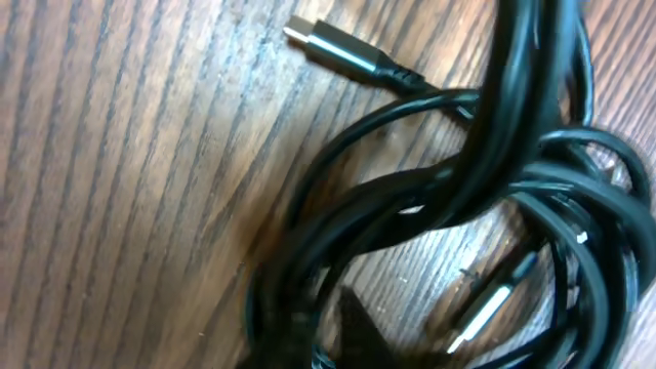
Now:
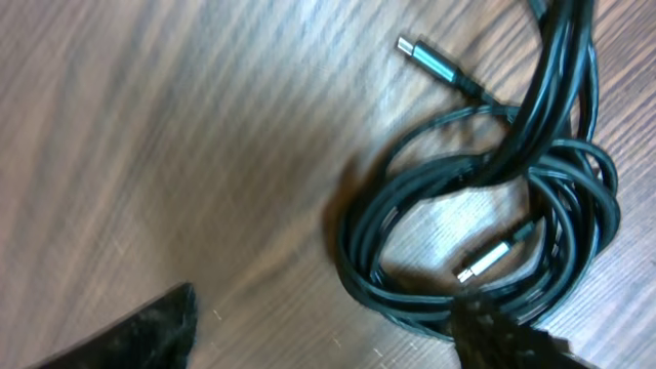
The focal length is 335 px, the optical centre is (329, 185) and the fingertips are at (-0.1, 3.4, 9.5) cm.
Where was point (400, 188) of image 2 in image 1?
[312, 241]
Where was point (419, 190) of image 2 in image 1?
[344, 239]
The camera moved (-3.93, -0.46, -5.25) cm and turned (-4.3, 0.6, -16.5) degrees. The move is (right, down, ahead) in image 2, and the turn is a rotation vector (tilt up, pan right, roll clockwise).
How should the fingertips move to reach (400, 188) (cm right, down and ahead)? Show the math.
In image 1: (312, 241)
Lens distortion: small
Without the rotation = (312, 241) rotated by (4.3, -0.6, 16.5) degrees = (297, 208)
Shift in x = 297 - 400 = -103 px
Pixels from centre = 297 - 329 = -32 px
Depth = (focal length * move right - pixels from centre * move ahead) / shift = (335 * (-3.93) - (-32) * (-5.25)) / (-103) = (-1316.55 - 168) / (-103) = -1484.55 / (-103) = 14.4 cm
Right of the camera = (x - centre x) * depth / focal length = (400 - 329) * 14.4 / 335 = 3.1 cm
Down from the camera = (y - centre y) * depth / focal length = (188 - 185) * 14.4 / 335 = 0.1 cm
Offset = (right, down, depth) - fingertips = (3.1, 0.1, 14.4) - (-0.1, 3.4, 9.5) = (3.2, -3.3, 4.9) cm
Would closing now pinch that exact spot? no
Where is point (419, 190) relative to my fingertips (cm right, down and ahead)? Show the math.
In image 1: (344, 239)
Lens distortion: small
Without the rotation = (344, 239) rotated by (4.3, -0.6, 16.5) degrees = (328, 215)
Shift in x = 328 - 419 = -91 px
Pixels from centre = 328 - 329 = -1 px
Depth = (focal length * move right - pixels from centre * move ahead) / shift = (335 * (-3.93) - (-1) * (-5.25)) / (-91) = (-1316.55 - 5.25) / (-91) = -1321.8 / (-91) = 14.5 cm
Right of the camera = (x - centre x) * depth / focal length = (419 - 329) * 14.5 / 335 = 3.9 cm
Down from the camera = (y - centre y) * depth / focal length = (190 - 185) * 14.5 / 335 = 0.2 cm
Offset = (right, down, depth) - fingertips = (3.9, 0.2, 14.5) - (-0.1, 3.4, 9.5) = (4.0, -3.2, 5.0) cm
Would closing now pinch that exact spot? no
